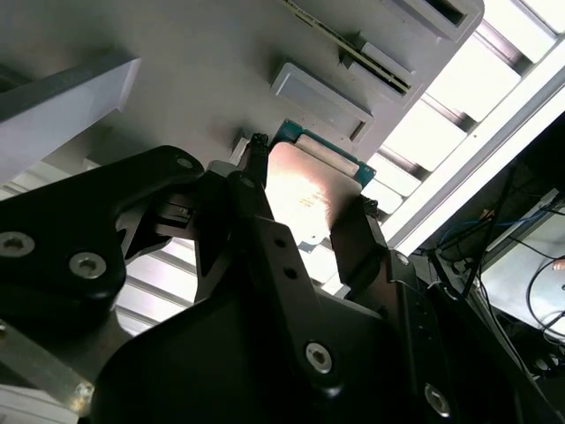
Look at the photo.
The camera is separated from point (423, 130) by 21 cm.
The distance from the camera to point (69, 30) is 18 cm.
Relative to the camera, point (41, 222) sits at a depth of 7 cm.
